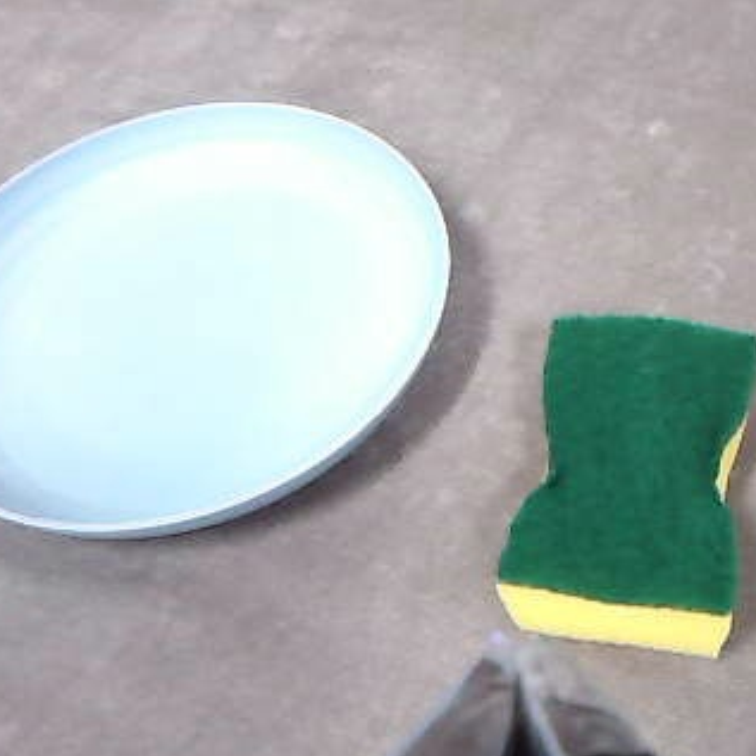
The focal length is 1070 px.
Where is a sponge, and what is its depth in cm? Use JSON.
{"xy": [621, 554], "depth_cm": 29.9}
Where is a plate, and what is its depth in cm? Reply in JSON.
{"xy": [191, 304], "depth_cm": 40.4}
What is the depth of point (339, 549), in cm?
34.8
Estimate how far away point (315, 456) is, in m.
0.335
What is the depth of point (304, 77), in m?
0.481
